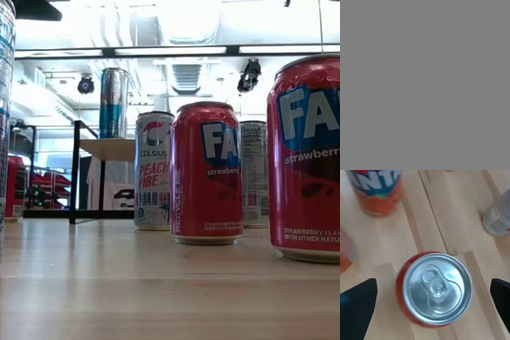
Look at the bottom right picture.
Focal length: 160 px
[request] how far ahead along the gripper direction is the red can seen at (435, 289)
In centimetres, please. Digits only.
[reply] 1
